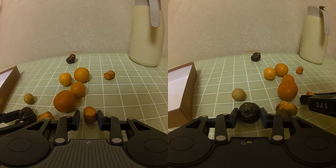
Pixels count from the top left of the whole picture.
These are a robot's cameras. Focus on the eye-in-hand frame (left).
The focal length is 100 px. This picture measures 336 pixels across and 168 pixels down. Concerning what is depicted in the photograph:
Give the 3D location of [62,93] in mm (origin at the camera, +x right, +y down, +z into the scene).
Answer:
(-40, 18, 174)

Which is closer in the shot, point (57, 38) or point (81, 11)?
point (81, 11)

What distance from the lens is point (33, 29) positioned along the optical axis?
14.30 inches

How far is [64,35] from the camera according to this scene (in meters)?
0.384

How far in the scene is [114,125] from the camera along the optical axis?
2.95 inches

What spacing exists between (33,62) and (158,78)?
50.3 centimetres

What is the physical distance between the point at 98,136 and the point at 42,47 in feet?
1.482

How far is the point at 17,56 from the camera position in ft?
1.485

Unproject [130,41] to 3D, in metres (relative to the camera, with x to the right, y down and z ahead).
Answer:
(0.171, -0.160, 0.306)

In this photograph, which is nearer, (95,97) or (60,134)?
(60,134)

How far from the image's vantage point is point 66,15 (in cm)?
32.8

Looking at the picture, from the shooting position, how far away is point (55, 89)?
245 millimetres

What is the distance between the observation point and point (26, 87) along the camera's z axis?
268 millimetres

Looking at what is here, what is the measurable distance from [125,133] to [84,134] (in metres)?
0.065

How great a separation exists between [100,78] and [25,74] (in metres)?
0.286

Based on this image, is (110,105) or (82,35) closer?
(110,105)

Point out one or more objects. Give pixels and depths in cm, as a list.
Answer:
- short orange chunk (89,116): 13.0 cm
- large orange (64,101): 16.5 cm
- smaller orange (77,89): 19.9 cm
- pale round fruit (28,99): 20.1 cm
- small orange stub (109,75): 23.9 cm
- cream jug (146,37): 23.1 cm

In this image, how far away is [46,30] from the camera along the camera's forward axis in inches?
14.54
